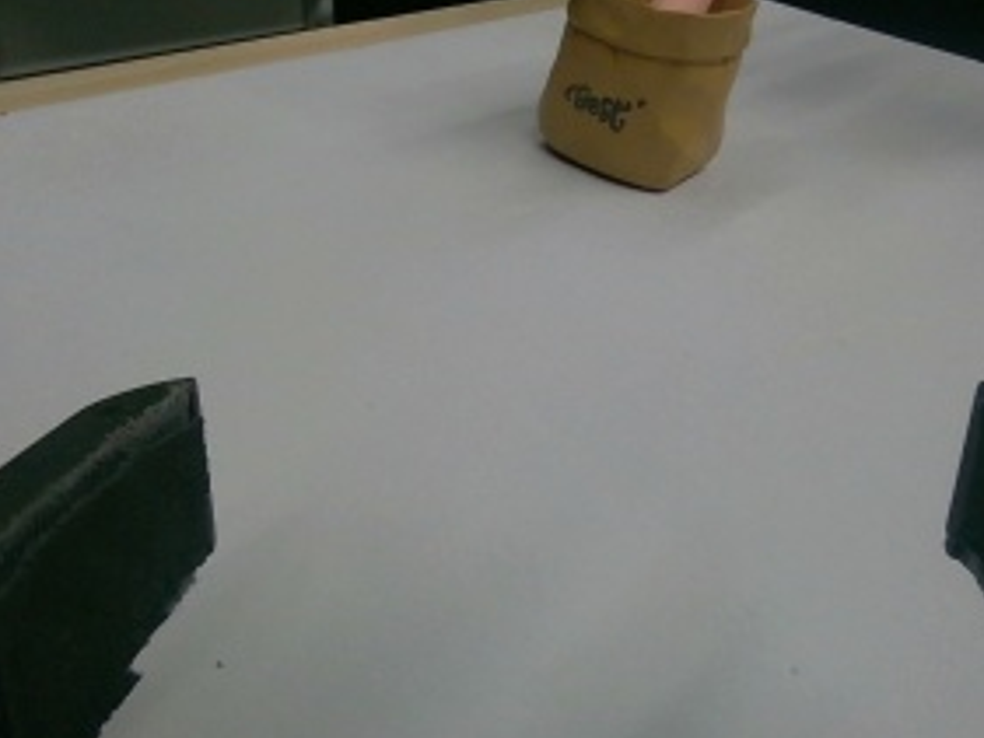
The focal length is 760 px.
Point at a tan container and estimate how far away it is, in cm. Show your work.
Position in the image: (632, 106)
Endpoints: (615, 176), (661, 10)
Apparent size = √((661 - 615)² + (176 - 10)²) = 172 px
Actual size ≈ 6.9 cm
Distance = focal length × actual size / apparent size = 760 × 6.9 / 172 = 30.5 cm
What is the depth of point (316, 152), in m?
0.34
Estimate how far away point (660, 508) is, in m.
0.20
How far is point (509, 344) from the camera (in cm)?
24.2
